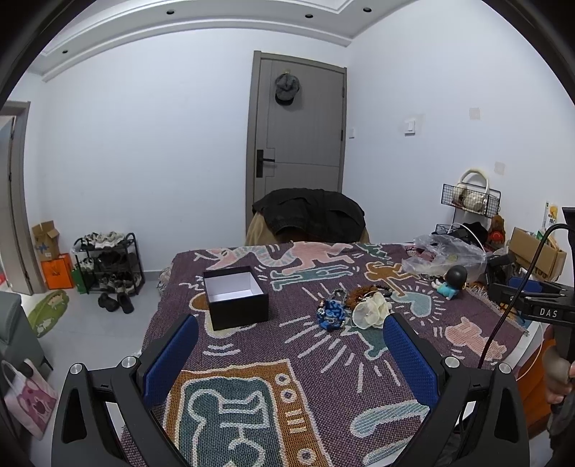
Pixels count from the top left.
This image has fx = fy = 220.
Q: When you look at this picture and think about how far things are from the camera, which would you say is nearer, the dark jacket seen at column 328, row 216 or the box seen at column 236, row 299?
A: the box
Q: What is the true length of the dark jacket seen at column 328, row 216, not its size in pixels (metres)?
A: around 0.496 m
